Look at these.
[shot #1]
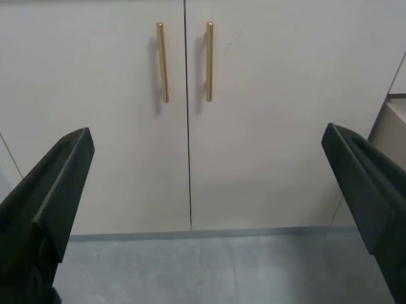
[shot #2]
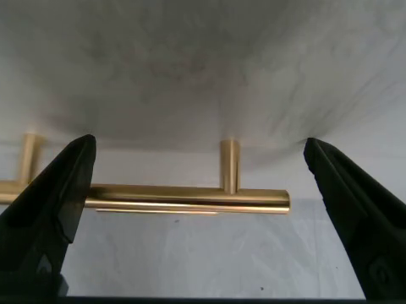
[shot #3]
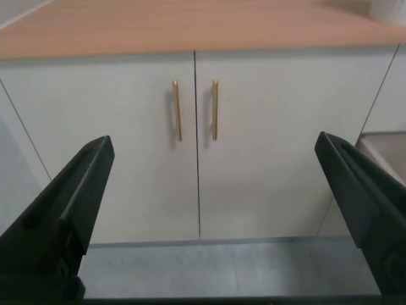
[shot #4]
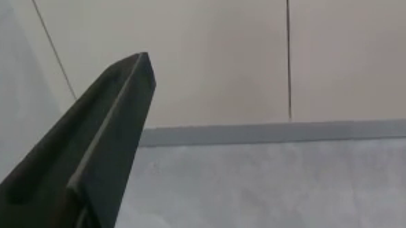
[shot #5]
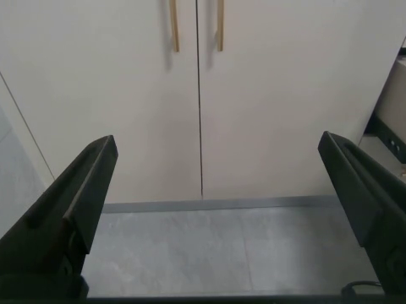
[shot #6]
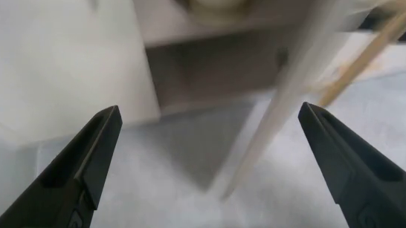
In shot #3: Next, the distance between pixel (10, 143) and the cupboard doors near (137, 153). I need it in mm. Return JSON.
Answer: {"result_mm": 296}
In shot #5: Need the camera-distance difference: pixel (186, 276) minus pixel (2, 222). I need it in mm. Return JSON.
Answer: {"result_mm": 154}
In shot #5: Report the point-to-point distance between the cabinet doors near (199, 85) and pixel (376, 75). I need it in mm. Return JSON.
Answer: {"result_mm": 373}
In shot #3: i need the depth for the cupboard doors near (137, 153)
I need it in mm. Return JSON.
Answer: {"result_mm": 692}
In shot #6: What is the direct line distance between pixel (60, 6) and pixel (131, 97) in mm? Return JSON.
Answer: {"result_mm": 291}
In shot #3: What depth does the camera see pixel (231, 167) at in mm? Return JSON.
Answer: {"result_mm": 739}
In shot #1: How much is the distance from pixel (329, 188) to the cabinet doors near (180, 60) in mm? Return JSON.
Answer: {"result_mm": 518}
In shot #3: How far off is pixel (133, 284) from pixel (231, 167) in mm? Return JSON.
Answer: {"result_mm": 560}
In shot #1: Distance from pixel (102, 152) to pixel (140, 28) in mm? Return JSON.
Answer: {"result_mm": 301}
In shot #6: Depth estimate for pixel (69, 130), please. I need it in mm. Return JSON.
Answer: {"result_mm": 695}
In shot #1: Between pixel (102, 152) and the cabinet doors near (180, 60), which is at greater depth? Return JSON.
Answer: {"result": "pixel (102, 152)"}
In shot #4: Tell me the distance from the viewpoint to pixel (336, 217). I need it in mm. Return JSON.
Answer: {"result_mm": 834}
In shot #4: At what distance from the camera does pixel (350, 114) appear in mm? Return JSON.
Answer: {"result_mm": 851}
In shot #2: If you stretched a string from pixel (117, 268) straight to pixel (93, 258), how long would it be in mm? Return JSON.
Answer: {"result_mm": 50}
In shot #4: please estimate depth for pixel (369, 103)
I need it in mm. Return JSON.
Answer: {"result_mm": 825}
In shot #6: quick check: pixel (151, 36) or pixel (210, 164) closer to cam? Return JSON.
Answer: {"result": "pixel (151, 36)"}
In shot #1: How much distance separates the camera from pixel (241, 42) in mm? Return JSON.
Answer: {"result_mm": 549}
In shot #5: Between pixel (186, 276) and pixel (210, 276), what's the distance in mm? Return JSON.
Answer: {"result_mm": 68}
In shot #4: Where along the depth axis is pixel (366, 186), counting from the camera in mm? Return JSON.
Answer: {"result_mm": 865}
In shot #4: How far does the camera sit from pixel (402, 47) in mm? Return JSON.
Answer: {"result_mm": 726}
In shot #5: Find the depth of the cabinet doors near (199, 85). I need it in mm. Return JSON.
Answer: {"result_mm": 586}
